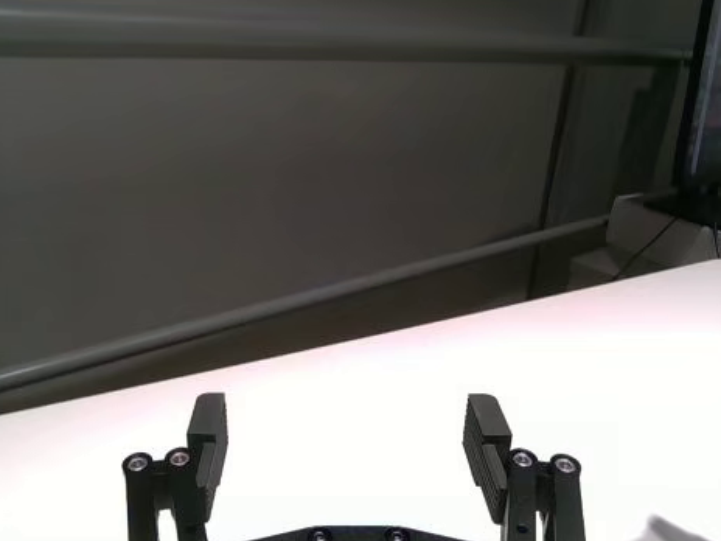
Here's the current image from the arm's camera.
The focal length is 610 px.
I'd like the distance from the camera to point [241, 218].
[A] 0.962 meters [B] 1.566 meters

[A] 0.962 meters

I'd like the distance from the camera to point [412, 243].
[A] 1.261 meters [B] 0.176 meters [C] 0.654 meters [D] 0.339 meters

[A] 1.261 meters

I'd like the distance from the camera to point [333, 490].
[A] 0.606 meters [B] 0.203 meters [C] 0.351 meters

[C] 0.351 meters

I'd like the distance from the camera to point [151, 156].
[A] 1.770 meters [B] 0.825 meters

[B] 0.825 meters

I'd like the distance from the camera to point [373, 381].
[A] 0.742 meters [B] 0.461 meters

[B] 0.461 meters

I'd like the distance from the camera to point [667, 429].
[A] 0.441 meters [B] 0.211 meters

[A] 0.441 meters

